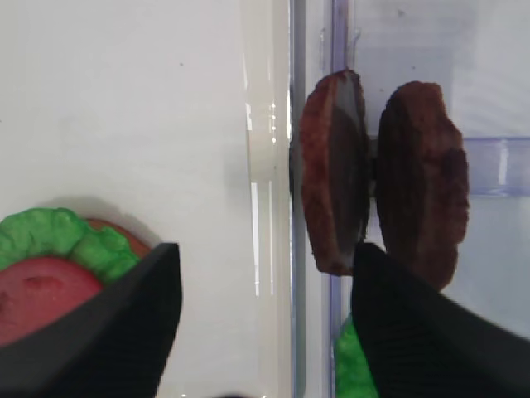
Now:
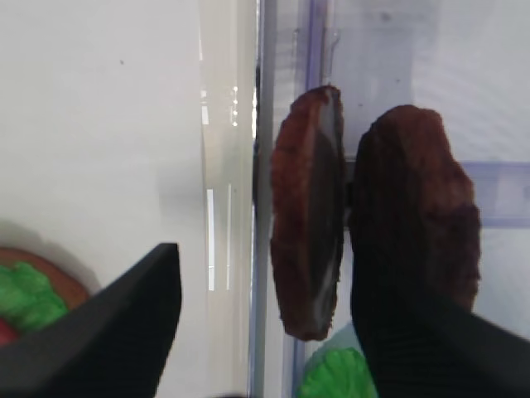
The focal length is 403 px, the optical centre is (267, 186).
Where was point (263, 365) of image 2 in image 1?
[304, 323]
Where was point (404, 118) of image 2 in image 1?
[410, 90]
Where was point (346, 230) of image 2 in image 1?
[373, 200]
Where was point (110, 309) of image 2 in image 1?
on the gripper
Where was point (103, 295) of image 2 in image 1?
on the gripper
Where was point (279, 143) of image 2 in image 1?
[305, 109]
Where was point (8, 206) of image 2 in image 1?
[95, 185]
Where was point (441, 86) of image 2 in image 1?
[453, 70]
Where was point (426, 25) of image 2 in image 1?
[436, 18]
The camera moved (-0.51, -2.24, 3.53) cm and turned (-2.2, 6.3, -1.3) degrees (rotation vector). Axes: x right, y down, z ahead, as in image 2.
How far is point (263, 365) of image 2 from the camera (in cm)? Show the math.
In image 1: (304, 323)
Lens distortion: small
With the camera's turn undone = (304, 323) rotated by (2.2, -6.3, 1.3) degrees = (257, 306)
Shift in y = 306 - 365 = -59 px
Pixels from centre = 306 - 186 = 120 px
Depth = (focal length × move down - pixels from centre × move ahead) / shift = (403 × (-2.24) - 120 × 3.53) / (-59) = (-902.72 - 423.6) / (-59) = -1326.32 / (-59) = 22.5 cm
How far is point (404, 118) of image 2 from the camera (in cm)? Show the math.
In image 1: (410, 90)
Lens distortion: small
With the camera's turn undone = (410, 90) rotated by (2.2, -6.3, 1.3) degrees = (365, 80)
Shift in x = 365 - 404 = -39 px
Pixels from centre = 365 - 267 = 98 px
Depth = (focal length × move right - pixels from centre × move ahead) / shift = (403 × (-0.51) - 98 × 3.53) / (-39) = (-205.53 - 345.94) / (-39) = -551.47 / (-39) = 14.1 cm
